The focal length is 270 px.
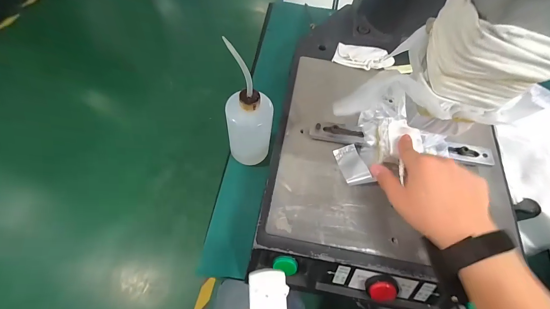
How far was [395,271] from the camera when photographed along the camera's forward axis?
1.178 ft

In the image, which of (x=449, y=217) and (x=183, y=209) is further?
(x=183, y=209)

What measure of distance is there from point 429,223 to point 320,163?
0.169 meters

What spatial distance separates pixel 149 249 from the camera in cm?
107.7

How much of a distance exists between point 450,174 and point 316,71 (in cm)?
30.0

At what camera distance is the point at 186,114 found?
4.034 feet

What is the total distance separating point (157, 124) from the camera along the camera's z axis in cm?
115.1

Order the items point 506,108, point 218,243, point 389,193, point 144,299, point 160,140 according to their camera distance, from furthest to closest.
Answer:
1. point 160,140
2. point 144,299
3. point 218,243
4. point 389,193
5. point 506,108

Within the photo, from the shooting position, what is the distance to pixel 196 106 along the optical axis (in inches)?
49.56

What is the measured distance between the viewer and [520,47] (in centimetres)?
20.7

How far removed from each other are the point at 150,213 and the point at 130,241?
124 millimetres

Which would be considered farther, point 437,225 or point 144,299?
point 144,299

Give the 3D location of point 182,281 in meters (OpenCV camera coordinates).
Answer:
(-0.382, 0.521, 1.091)

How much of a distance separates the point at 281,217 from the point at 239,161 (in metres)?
0.154

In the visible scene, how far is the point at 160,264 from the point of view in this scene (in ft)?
3.539

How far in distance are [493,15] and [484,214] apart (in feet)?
0.670

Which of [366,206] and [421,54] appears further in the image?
[366,206]

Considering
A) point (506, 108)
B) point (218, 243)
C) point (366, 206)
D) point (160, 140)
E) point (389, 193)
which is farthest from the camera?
point (160, 140)

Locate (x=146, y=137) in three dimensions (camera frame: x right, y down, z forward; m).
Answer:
(-0.536, -0.070, 1.104)

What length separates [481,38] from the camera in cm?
20.9

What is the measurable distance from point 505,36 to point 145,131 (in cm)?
115.8

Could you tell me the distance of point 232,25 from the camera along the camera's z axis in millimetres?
1528

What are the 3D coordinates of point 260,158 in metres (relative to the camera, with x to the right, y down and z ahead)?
(-0.027, 0.008, 0.486)
